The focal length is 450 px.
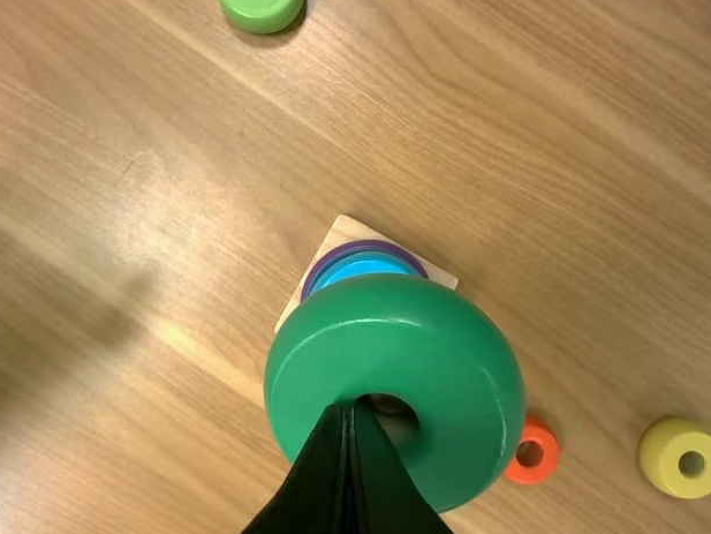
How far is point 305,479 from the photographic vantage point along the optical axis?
0.204 ft

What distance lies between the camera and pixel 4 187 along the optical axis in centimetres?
28.1

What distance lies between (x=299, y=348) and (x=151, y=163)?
0.778ft

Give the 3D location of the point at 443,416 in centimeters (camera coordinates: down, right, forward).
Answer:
(3.1, 1.8, 9.4)

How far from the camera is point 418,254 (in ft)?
0.95

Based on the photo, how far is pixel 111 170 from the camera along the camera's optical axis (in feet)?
0.93

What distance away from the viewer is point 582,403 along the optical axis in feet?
0.98

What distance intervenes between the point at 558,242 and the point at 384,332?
241mm

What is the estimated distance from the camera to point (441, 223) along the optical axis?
0.29 m

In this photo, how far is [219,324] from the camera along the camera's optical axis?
0.29 metres

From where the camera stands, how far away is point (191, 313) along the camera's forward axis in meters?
0.29

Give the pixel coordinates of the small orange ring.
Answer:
(531, 450)

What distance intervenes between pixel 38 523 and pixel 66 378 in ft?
0.33

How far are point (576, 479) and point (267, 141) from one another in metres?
0.30

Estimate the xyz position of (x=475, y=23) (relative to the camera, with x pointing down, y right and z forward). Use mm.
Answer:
(-156, 77, 285)
